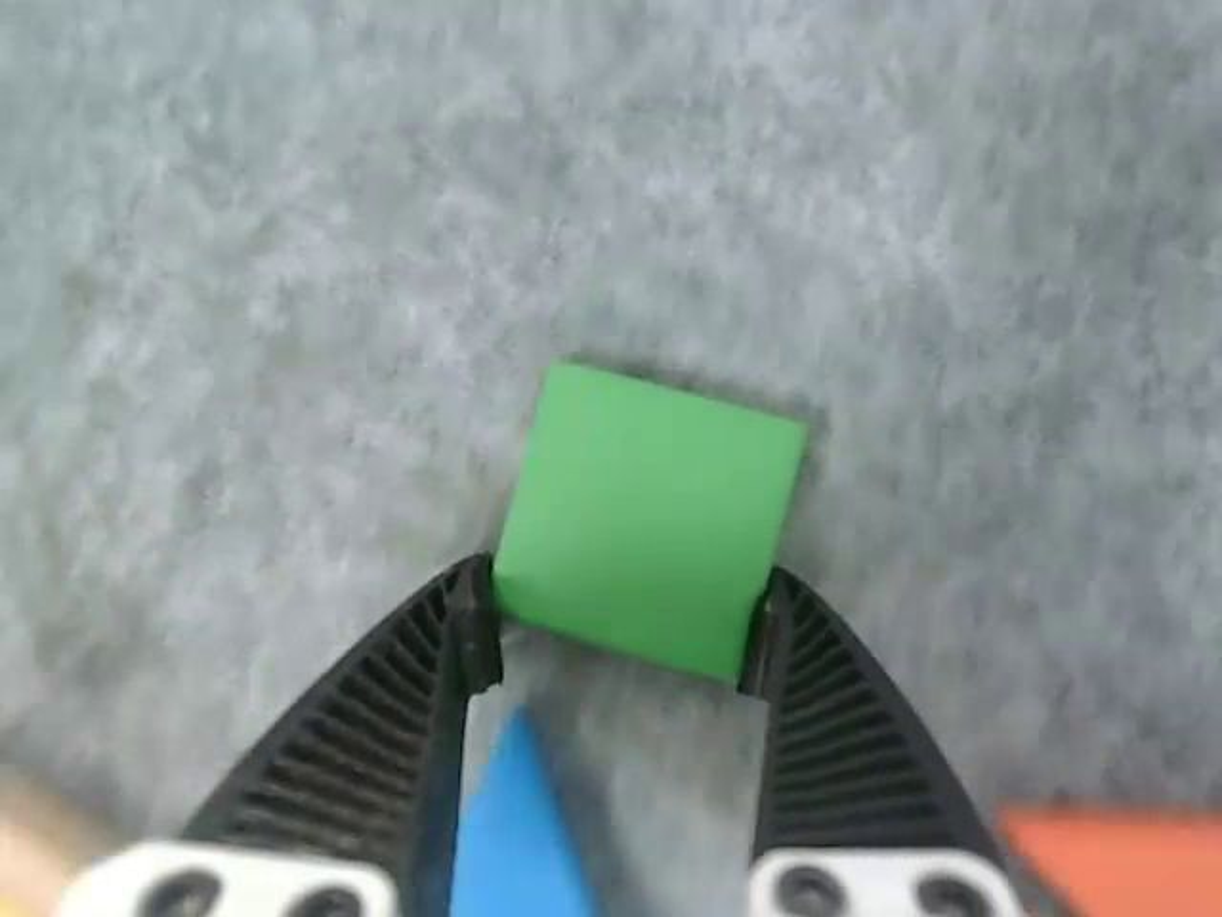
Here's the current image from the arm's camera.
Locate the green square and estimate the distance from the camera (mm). column 650, row 526, 114 mm
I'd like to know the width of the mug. I can't spot any mug.
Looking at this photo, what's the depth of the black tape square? I can't see the black tape square here.
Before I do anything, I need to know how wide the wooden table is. I can't spot any wooden table.
